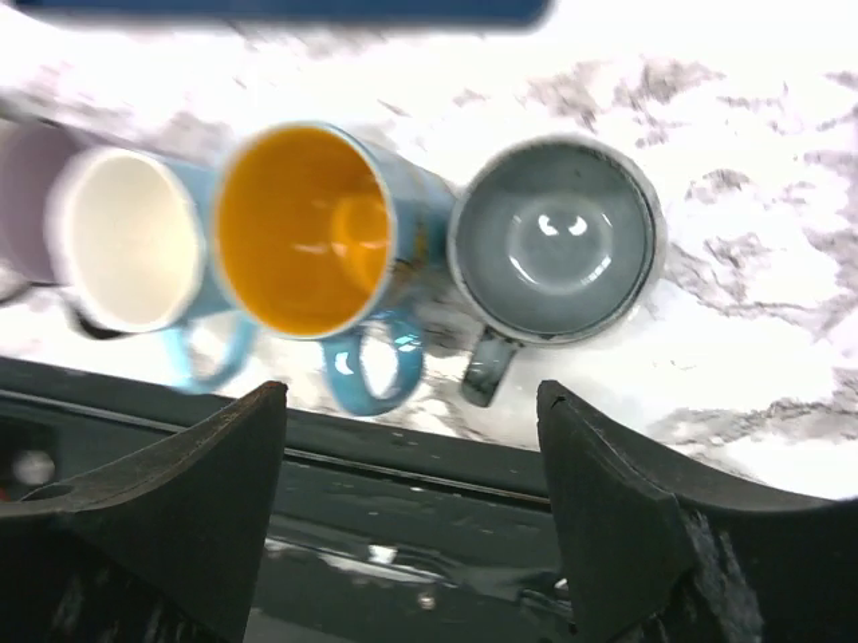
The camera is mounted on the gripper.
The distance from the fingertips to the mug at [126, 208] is 0.190 metres.
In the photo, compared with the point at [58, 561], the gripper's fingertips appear higher.
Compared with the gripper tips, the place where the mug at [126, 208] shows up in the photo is higher.
